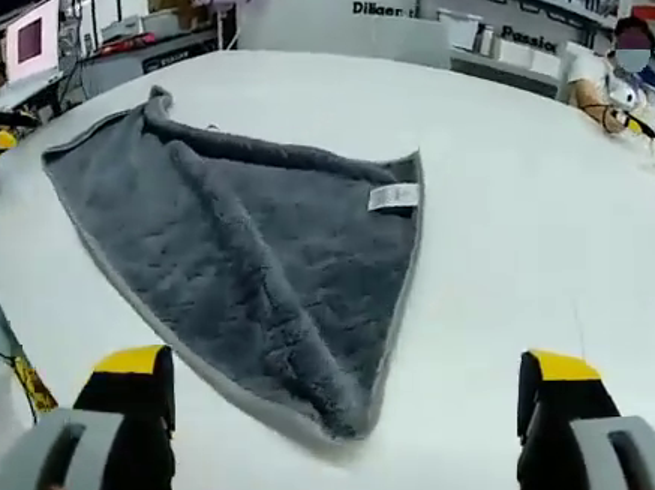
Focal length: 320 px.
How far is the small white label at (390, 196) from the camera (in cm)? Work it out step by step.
True span: about 5.1 cm
Edge pixels: (370, 198), (419, 194)
Apparent span = sqrt((419 - 370)^2 + (198 - 194)^2) = 49 px
Depth = focal length * true span / apparent span = 320 * 5.1 / 49 = 33.3 cm
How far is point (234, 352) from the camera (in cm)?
18.6
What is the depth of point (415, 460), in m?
0.14
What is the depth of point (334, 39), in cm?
265.1
